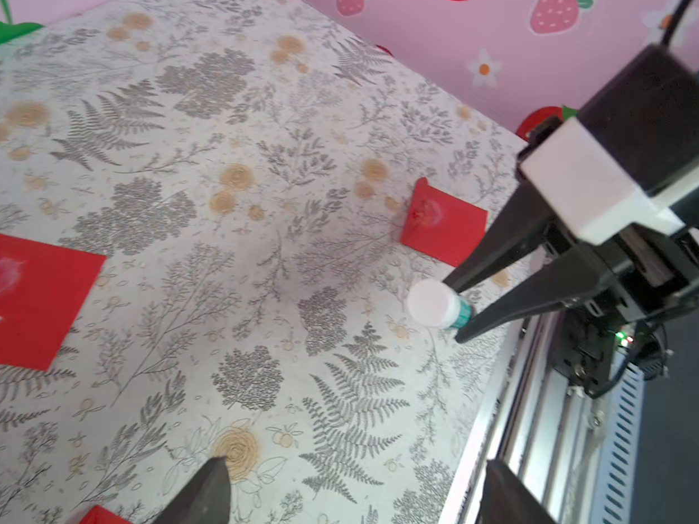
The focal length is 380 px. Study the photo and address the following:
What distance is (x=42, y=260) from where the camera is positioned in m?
0.365

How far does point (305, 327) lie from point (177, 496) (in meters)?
0.307

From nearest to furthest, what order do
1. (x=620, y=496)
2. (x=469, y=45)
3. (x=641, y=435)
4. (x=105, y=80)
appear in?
(x=620, y=496), (x=641, y=435), (x=105, y=80), (x=469, y=45)

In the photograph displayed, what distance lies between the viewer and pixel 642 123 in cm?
11.1

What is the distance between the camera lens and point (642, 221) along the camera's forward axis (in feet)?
0.384

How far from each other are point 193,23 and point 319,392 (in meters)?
0.547

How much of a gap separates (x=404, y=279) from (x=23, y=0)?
0.588 meters

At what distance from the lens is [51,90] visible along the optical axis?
0.466 metres

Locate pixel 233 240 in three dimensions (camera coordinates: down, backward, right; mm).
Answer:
(-22, -416, -126)

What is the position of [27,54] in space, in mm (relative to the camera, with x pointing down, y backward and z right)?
(-245, -487, -402)

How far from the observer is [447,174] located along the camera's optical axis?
1.734ft

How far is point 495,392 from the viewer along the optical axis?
38.9cm

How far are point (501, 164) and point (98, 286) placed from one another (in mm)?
534

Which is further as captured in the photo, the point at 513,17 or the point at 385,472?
the point at 513,17

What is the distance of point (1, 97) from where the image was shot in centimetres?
44.9

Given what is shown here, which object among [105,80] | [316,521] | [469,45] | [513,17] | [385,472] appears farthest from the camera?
[469,45]

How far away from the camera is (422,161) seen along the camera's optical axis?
530 millimetres

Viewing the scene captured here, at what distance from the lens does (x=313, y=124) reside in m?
0.523

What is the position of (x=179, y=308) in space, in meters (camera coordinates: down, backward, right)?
(0.042, -0.371, -0.162)

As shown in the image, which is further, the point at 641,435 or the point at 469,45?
the point at 469,45

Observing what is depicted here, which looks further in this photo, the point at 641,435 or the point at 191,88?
the point at 191,88

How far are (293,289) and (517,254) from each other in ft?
0.824

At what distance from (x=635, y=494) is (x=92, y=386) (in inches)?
20.36
